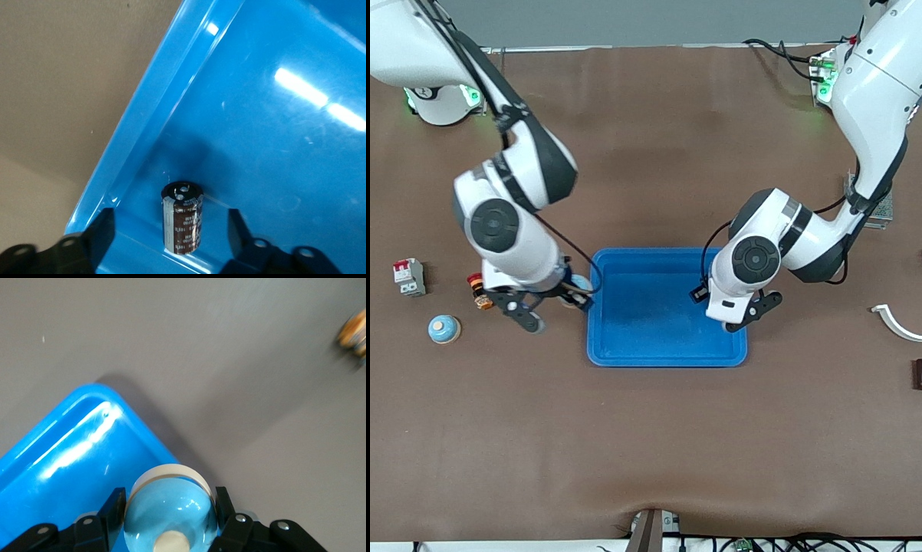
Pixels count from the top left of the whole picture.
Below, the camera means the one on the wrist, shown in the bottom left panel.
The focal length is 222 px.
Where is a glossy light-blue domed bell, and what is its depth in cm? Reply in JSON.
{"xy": [170, 505], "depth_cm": 12.6}
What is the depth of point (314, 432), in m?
0.26
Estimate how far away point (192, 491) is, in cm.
13.3
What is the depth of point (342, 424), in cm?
25.8
